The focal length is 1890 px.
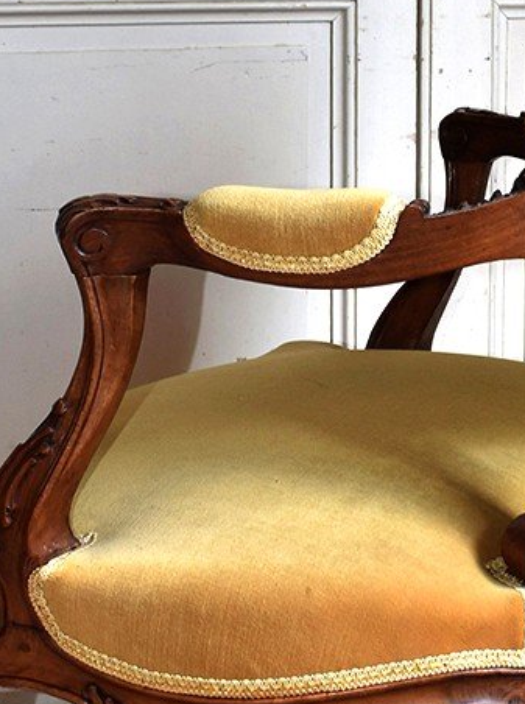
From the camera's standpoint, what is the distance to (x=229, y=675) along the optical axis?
1.55 metres

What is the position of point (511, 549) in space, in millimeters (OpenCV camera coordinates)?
(208, 164, 1565)

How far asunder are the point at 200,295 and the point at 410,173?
0.34 meters

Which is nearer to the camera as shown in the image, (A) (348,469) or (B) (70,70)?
(A) (348,469)

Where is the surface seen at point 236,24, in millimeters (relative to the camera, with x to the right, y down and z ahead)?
(-35, -437, 2537)

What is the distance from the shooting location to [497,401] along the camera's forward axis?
72.5 inches

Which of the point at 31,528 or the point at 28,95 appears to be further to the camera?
the point at 28,95

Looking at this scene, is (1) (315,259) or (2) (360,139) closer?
(1) (315,259)

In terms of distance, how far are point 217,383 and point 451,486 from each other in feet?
1.26

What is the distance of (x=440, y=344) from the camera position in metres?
2.68

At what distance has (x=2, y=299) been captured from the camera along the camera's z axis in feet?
8.36

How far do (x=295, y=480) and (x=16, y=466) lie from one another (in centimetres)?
24

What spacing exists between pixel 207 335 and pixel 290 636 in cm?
112

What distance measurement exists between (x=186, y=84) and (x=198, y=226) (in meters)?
1.07

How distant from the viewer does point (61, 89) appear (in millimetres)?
2504

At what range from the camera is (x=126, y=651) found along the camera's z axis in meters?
1.58

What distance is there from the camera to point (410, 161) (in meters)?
2.61

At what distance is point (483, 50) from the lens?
2.61 m

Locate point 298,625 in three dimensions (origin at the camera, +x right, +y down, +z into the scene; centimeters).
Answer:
(3, 22, 153)

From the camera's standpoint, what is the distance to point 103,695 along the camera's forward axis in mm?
1625

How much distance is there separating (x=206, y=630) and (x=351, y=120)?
1184mm
